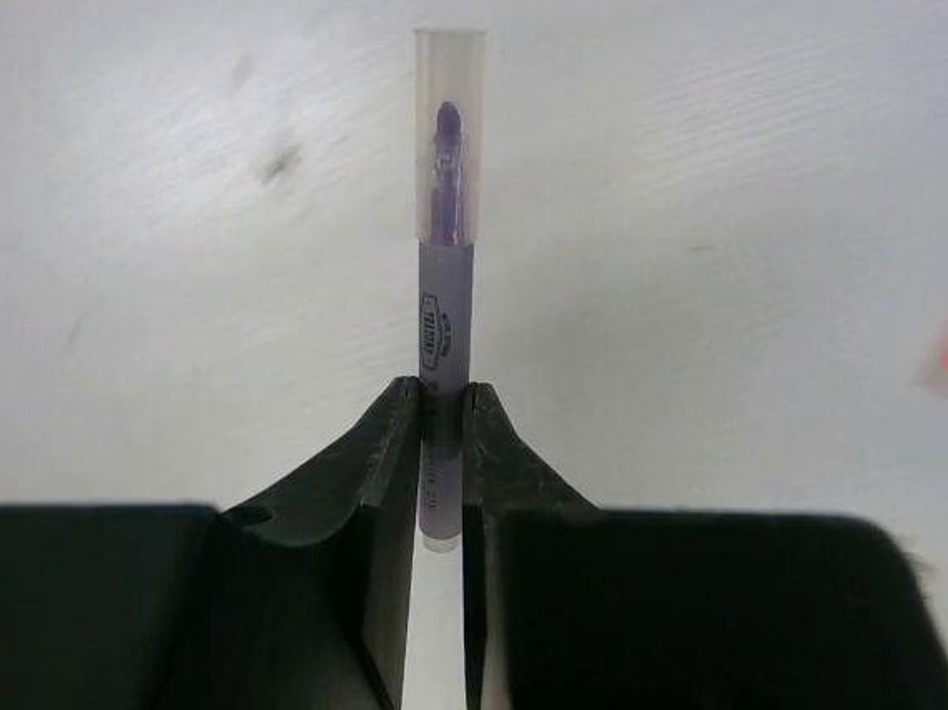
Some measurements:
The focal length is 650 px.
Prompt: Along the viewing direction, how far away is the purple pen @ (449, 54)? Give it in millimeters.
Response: Roughly 243 mm.

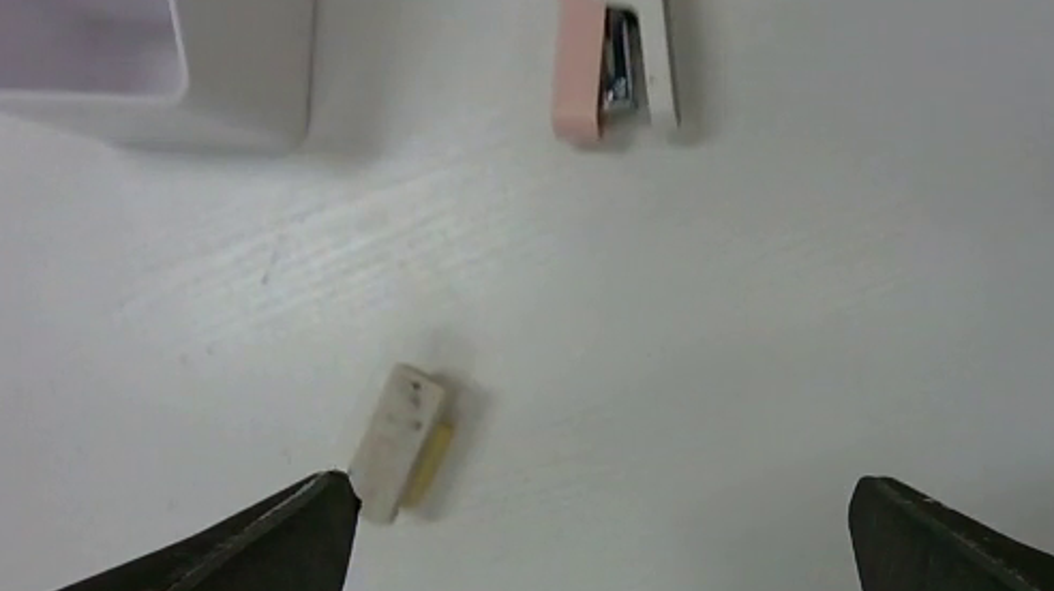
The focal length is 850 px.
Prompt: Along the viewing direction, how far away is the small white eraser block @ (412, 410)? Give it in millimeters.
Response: Roughly 289 mm.

